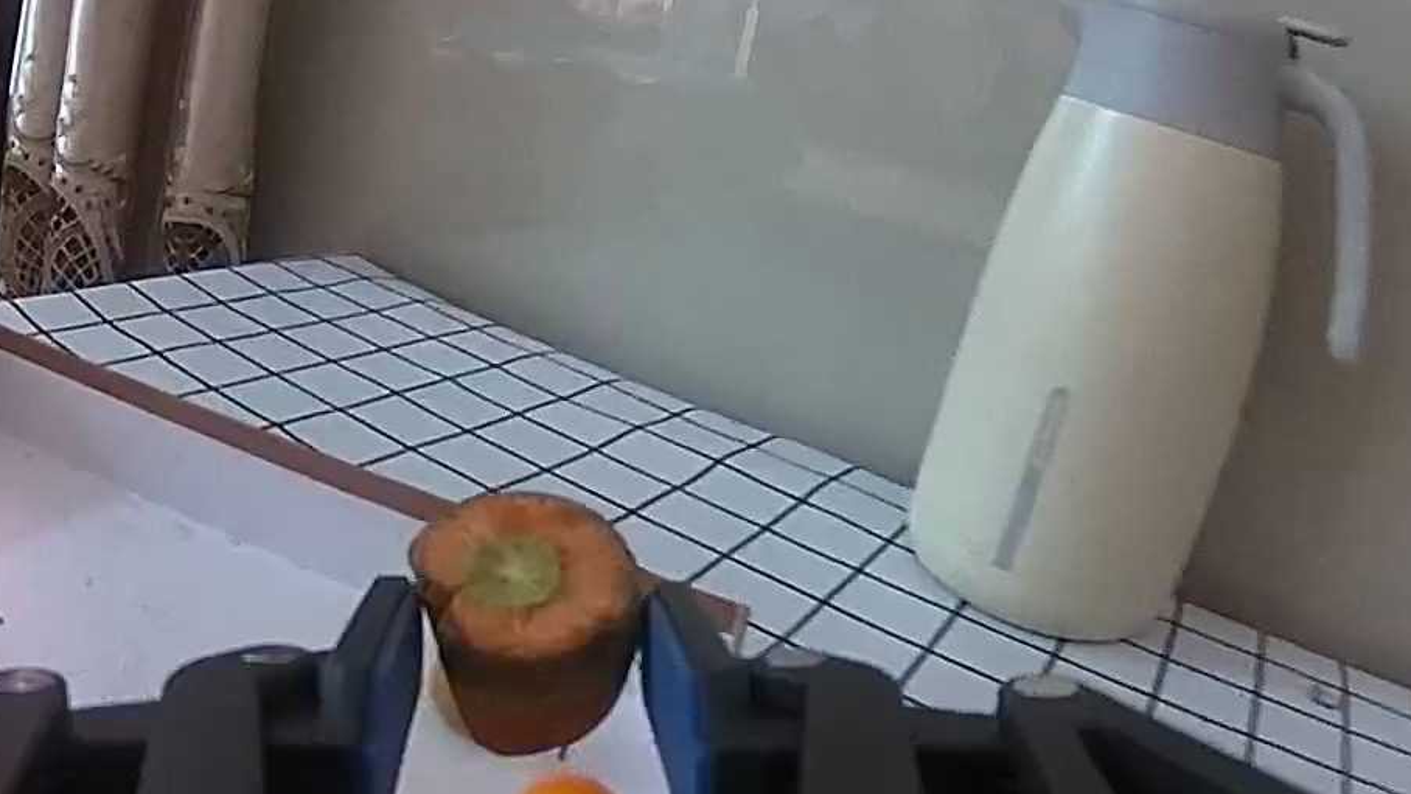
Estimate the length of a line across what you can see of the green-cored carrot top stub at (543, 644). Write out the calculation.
Real size ≈ 3.3 cm
Endpoints: (514, 495), (564, 746)
Size in pixels = sqrt((564 - 514)^2 + (746 - 495)^2) = 256 px
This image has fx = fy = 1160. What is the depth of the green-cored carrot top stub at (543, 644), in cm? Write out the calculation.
Distance from the camera = focal length * real size / size in pixels = 1160 * 3.3 / 256 = 15.0 cm
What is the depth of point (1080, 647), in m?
0.44
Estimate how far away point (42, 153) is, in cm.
76.0
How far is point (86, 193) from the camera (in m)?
0.75
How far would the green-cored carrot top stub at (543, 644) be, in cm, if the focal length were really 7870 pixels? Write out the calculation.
Distance from the camera = focal length * real size / size in pixels = 7870 * 3.3 / 256 = 101.4 cm
